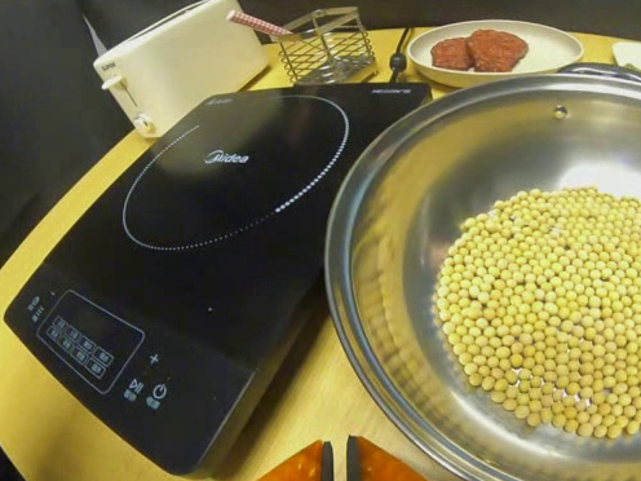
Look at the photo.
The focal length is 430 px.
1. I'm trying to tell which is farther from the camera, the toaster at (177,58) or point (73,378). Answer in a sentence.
The toaster at (177,58) is further.
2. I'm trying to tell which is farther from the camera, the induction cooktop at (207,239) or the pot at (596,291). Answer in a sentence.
The induction cooktop is further.
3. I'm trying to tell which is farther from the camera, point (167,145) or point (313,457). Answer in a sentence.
Point (167,145) is further.
